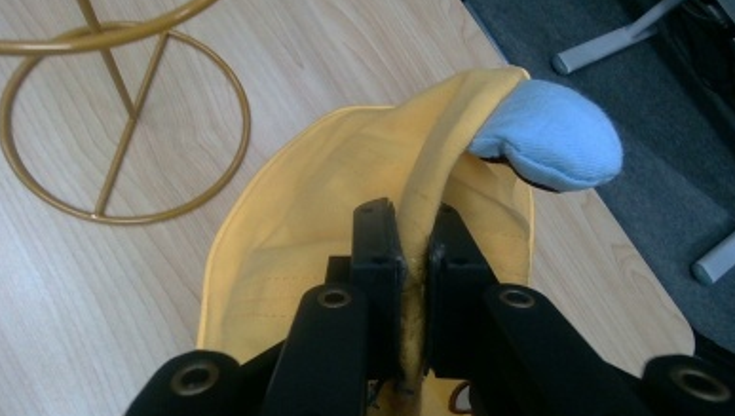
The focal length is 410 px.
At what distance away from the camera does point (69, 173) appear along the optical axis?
0.891 feet

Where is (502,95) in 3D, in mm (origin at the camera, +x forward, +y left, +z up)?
(107, -35, 29)

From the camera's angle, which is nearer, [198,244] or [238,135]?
[198,244]

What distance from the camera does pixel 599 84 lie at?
1.355m

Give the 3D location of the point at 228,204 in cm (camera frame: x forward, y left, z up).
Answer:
(29.6, 10.0, 0.3)

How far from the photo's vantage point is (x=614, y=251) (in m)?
0.382

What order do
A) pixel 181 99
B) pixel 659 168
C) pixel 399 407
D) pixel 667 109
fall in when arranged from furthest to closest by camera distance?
pixel 667 109 → pixel 659 168 → pixel 181 99 → pixel 399 407

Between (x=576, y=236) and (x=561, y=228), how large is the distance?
0.65 inches

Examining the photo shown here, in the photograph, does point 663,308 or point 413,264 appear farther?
point 663,308

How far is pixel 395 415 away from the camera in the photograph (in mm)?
84

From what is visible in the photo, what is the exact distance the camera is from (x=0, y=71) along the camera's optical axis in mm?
279

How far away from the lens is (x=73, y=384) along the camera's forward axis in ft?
0.779

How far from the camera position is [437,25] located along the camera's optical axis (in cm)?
40.6

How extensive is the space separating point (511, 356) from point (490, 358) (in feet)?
0.033

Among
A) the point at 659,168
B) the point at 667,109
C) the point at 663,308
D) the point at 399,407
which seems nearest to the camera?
the point at 399,407

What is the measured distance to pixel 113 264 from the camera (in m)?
0.262

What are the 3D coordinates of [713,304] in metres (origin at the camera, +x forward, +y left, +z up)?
(1.213, -1.012, -0.284)

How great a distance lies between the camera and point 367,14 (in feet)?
1.265

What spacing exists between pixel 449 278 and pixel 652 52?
1810mm

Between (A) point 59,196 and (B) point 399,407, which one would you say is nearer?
(B) point 399,407

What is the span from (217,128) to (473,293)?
10.99 inches

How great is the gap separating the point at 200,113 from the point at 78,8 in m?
0.121

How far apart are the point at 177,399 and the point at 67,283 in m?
0.259
